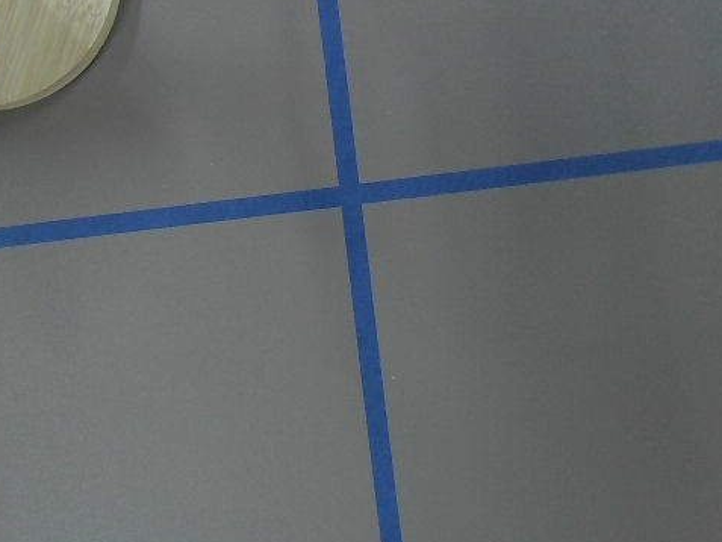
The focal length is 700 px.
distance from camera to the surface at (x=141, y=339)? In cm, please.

33.6cm

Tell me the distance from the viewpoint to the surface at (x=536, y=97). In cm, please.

34.7cm

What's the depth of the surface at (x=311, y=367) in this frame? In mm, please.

337mm

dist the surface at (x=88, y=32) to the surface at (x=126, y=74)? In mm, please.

25mm

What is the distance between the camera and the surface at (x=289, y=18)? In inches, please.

13.7in

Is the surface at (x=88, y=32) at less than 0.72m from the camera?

yes

